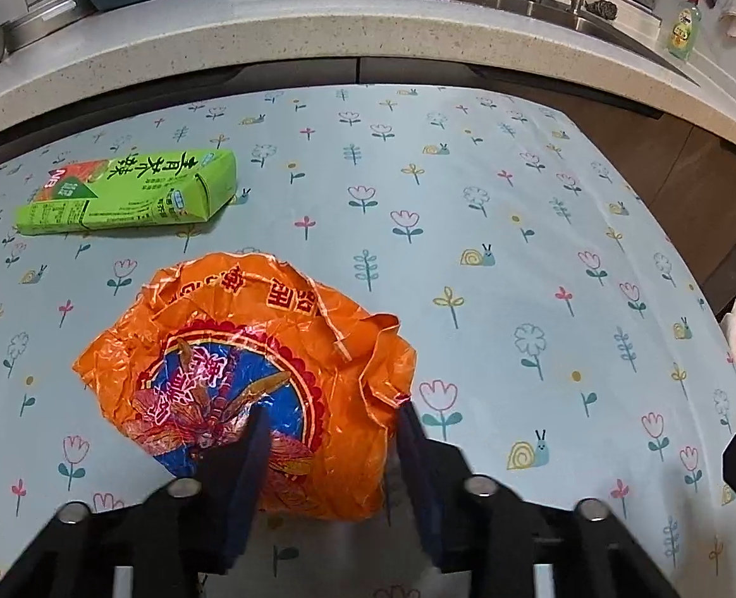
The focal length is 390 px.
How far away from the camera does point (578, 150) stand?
275mm

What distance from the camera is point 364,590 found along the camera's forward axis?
10.1 centimetres

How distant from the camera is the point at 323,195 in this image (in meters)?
0.212

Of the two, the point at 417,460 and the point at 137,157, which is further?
the point at 137,157

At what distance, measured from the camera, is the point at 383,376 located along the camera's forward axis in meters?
0.122

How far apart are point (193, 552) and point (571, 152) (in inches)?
13.33

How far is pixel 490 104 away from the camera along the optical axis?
12.07 inches

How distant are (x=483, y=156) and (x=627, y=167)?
0.371 metres

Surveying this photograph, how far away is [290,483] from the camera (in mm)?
107

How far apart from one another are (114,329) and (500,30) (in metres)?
0.376

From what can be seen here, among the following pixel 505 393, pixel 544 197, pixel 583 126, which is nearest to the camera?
pixel 505 393

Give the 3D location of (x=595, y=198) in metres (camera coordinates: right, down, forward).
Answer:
(0.161, -0.071, 0.234)

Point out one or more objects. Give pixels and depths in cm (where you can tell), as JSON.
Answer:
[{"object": "dish soap bottle", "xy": [682, 27]}, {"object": "flowered tablecloth", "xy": [520, 280], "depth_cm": 18.3}, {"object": "crumpled orange snack wrapper", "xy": [260, 370], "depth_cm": 13.0}, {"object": "counter", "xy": [304, 33], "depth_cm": 26.8}, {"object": "green drink carton", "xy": [133, 193], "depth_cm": 18.5}]

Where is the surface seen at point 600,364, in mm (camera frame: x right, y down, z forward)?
(110, 29, 157)

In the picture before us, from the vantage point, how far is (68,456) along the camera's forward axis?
0.377 ft

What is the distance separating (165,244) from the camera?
0.608ft

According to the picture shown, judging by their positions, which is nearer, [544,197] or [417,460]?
[417,460]

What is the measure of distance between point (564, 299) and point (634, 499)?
102 millimetres
